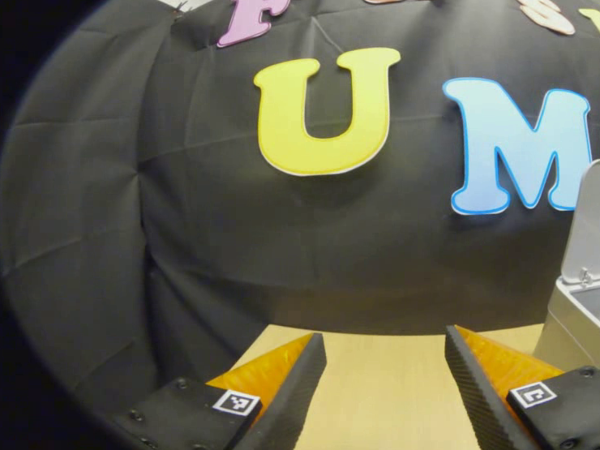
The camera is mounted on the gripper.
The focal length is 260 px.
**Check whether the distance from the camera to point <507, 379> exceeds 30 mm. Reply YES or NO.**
YES

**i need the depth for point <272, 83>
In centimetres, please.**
Approximately 56.1 cm.

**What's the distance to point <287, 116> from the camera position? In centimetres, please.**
Depth: 54.9 cm.

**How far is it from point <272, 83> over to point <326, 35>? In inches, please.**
They're about 9.2 in apart.

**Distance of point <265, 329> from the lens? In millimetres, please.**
Maybe 666 mm.

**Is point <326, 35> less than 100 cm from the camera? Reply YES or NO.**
YES

